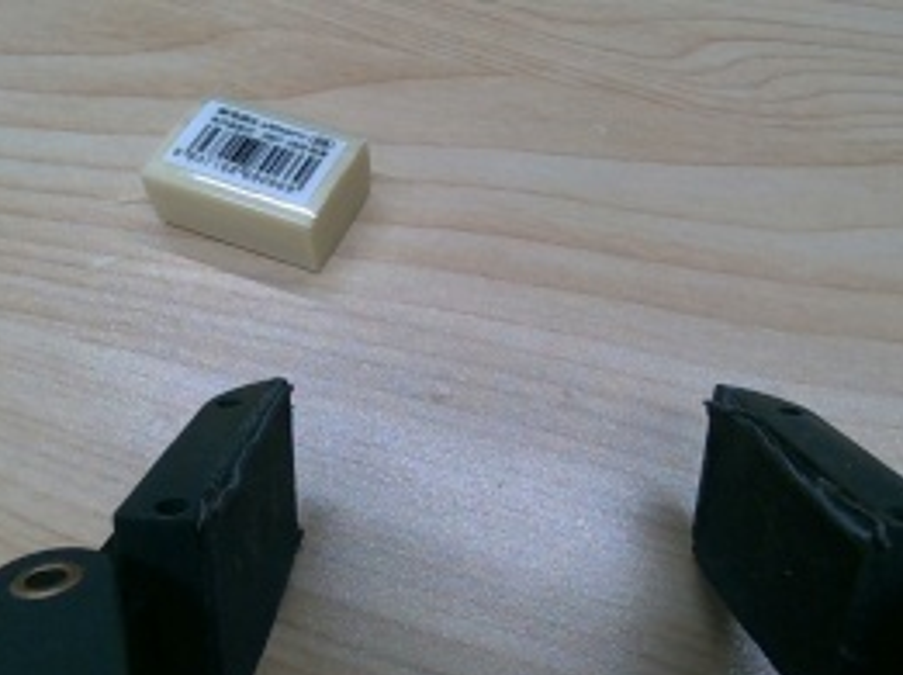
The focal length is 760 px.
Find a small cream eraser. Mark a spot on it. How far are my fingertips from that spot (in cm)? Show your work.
Where the fingertips would meet: at (494, 458), depth ≈ 11.2 cm
Small cream eraser: at (254, 178), depth ≈ 12.3 cm
Forward = object depth − fingertip depth = 12.3 − 11.2 = 1.1 cm
Right of the fingertips ≈ -3.8 cm
Down from the fingertips ≈ -4.5 cm
Straight-line distance = √(forward² + right² + down²) = √(1.1² + (-3.8)² + (-4.5)²) = 6.0 cm
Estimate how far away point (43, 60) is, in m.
0.158
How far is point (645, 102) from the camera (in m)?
0.152
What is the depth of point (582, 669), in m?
0.099
